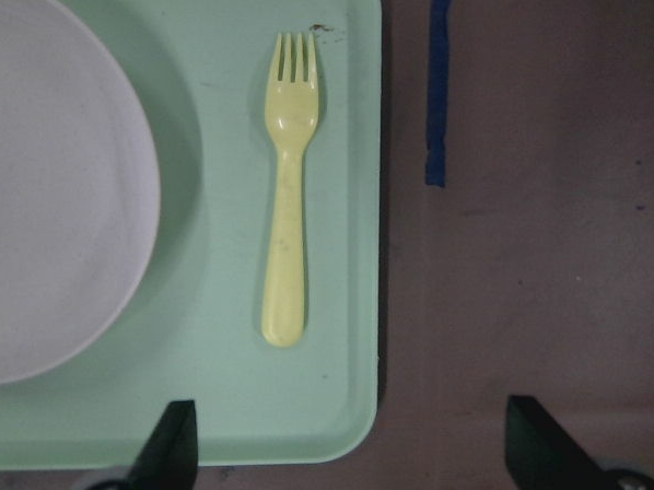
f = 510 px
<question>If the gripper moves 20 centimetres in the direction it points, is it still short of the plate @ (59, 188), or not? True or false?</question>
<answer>false</answer>
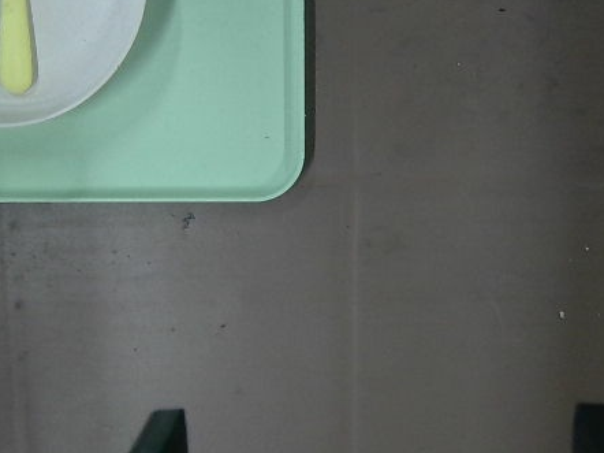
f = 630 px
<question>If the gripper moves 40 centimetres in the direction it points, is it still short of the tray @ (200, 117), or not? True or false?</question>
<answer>false</answer>
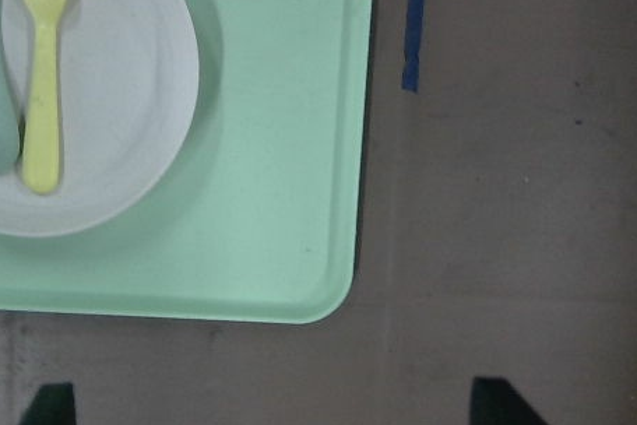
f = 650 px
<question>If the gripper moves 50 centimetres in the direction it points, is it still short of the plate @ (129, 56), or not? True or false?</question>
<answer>false</answer>
